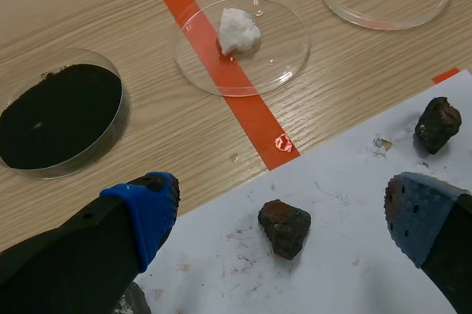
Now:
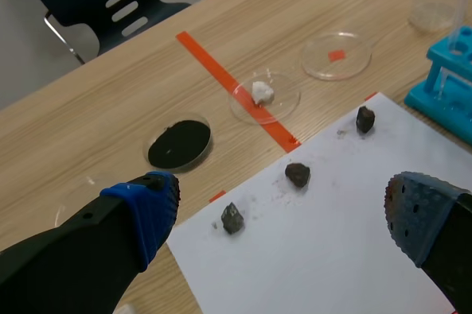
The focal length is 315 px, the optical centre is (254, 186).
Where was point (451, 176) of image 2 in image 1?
out of view
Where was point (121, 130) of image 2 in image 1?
out of view
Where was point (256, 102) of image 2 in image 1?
[225, 49]
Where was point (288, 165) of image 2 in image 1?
[267, 205]
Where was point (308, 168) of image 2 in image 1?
[307, 217]
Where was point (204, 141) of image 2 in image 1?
[108, 116]
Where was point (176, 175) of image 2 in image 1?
[41, 179]
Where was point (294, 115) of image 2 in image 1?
[294, 90]
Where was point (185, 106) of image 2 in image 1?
[93, 35]
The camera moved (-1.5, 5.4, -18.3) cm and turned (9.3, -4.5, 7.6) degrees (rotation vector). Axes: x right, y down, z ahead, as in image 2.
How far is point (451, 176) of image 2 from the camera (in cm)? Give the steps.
Match in image 1: out of view, so can't triangulate
Estimated depth ≈ 30.0 cm
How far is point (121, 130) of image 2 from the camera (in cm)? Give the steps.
Match in image 1: out of view, so can't triangulate
Estimated depth ≈ 43.0 cm
